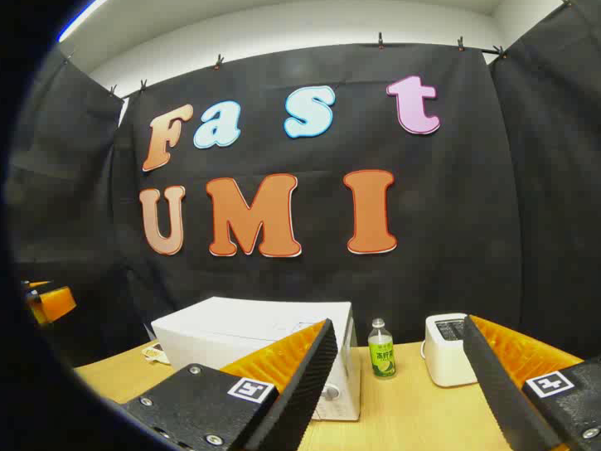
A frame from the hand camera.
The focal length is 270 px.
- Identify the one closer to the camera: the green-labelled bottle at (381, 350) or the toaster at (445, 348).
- Should be the toaster.
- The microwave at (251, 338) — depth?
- Estimated at 46 centimetres.
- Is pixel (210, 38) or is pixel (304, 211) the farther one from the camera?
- Pixel (210, 38) is the farther one.
